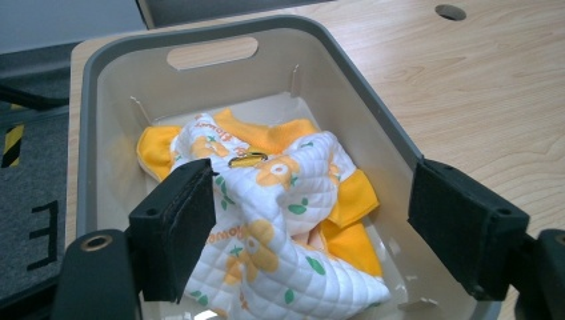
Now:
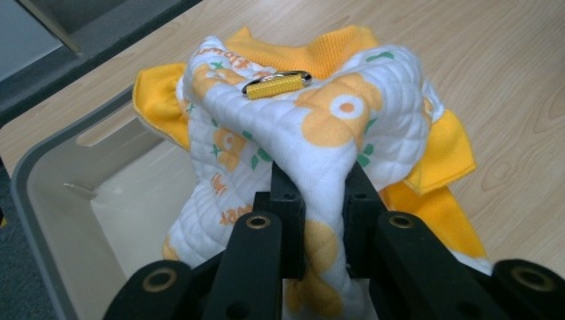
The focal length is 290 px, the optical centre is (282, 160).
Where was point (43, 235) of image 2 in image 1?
[96, 126]
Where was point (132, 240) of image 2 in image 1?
hidden
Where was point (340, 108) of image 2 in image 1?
moved
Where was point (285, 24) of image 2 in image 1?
[397, 44]
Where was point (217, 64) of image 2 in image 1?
moved
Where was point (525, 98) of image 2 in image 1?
out of view
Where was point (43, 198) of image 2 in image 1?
[108, 96]
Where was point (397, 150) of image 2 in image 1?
moved
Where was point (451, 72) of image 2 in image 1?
out of view
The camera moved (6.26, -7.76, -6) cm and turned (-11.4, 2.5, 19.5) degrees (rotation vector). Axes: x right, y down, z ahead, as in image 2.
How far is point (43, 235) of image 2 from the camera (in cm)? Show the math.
Same point in image 1: (96, 126)
Lens distortion: small
With the camera's turn undone = (96, 126) rotated by (11.4, -2.5, -19.5) degrees = (63, 136)
Parallax in y = 136 - 235 = -99 px
Pixels from centre = 136 - 160 = -24 px
Depth = (focal length × move down - pixels from centre × move ahead) / parallax = (290 × (-7.76) - (-24) × (-6)) / (-99) = (-2250.4 - 144) / (-99) = -2394.4 / (-99) = 24.2 cm
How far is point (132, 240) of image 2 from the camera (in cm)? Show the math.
Same point in image 1: hidden, so can't triangulate
Depth ≈ 31.4 cm
